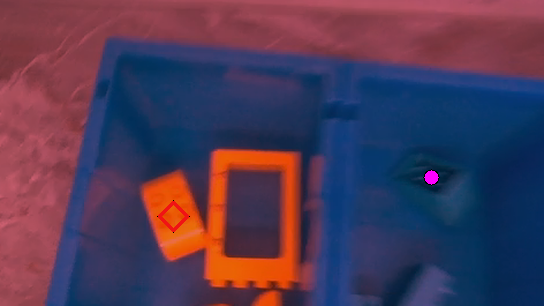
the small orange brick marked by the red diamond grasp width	34mm
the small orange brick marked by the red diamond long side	59mm
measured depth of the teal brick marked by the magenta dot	356mm
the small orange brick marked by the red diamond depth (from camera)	324mm
